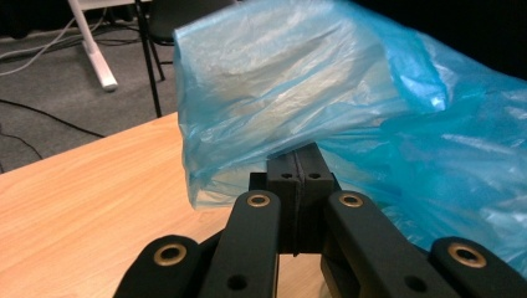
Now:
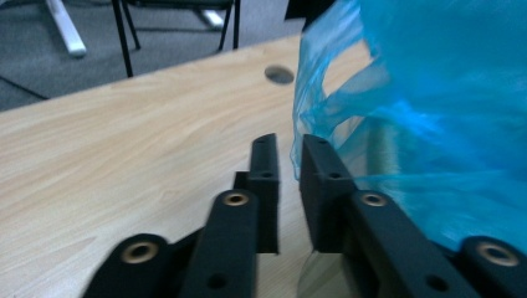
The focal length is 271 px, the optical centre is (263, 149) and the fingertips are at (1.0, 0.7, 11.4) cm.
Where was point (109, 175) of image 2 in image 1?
[156, 200]
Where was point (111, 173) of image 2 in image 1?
[157, 198]
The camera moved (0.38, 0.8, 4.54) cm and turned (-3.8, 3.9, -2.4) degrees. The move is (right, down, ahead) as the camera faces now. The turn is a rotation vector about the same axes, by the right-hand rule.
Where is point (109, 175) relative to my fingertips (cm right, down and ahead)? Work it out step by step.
In image 1: (156, 200)
Lens distortion: small
With the camera's turn undone = (156, 200) rotated by (3.8, -3.9, 2.4) degrees = (134, 178)
Disparity in x = 134 − 109 = 25 px
Pixels from centre = 134 − 263 = -129 px
Depth = (focal length × move right − pixels from centre × move ahead) / disparity = (271 × 0.38 − (-129) × 4.54) / 25 = (102.98 − (-585.66)) / 25 = 688.64 / 25 = 27.5 cm
Right of the camera = (x − centre x) × depth / focal length = (109 − 263) × 27.5 / 271 = -15.6 cm
Down from the camera = (y − centre y) × depth / focal length = (175 − 149) × 27.5 / 271 = 2.6 cm
From the fingertips = (right, down, depth) − fingertips = (-15.6, 2.6, 27.5) − (1.0, 0.7, 11.4) = (-16.6, 1.9, 16.1) cm
If I closed now, would that point be between the fingertips? no
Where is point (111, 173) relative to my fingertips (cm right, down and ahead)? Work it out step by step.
In image 1: (157, 198)
Lens distortion: small
With the camera's turn undone = (157, 198) rotated by (3.8, -3.9, 2.4) degrees = (135, 176)
Disparity in x = 135 − 111 = 24 px
Pixels from centre = 135 − 263 = -128 px
Depth = (focal length × move right − pixels from centre × move ahead) / disparity = (271 × 0.38 − (-128) × 4.54) / 24 = (102.98 − (-581.12)) / 24 = 684.1 / 24 = 28.5 cm
Right of the camera ≈ -16.2 cm
Down from the camera ≈ 2.5 cm
From the fingertips = (right, down, depth) − fingertips = (-16.2, 2.5, 28.5) − (1.0, 0.7, 11.4) = (-17.2, 1.8, 17.1) cm
If I closed now, would that point be between the fingertips? no
